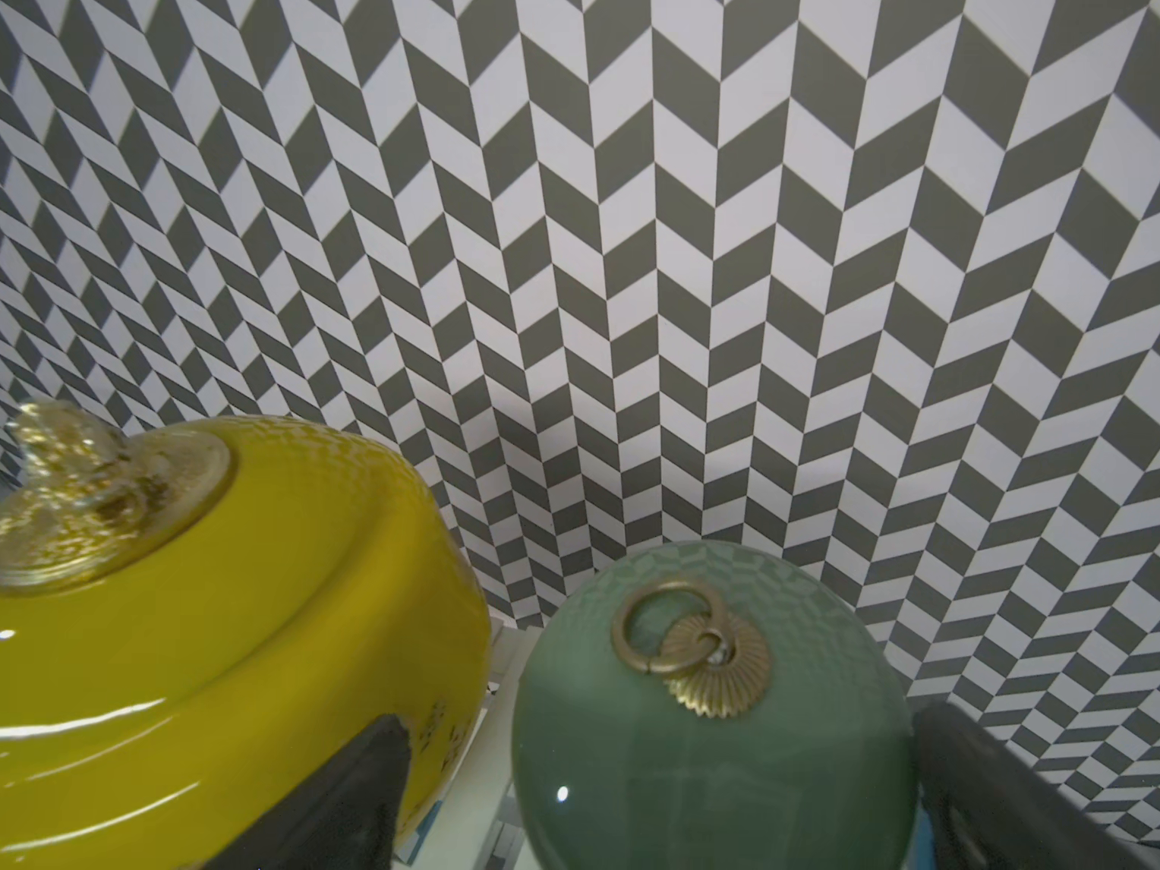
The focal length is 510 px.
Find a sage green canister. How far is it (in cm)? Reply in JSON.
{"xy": [656, 786], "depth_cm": 7.8}
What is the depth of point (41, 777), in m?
0.095
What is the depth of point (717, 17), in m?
0.167
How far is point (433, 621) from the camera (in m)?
0.151
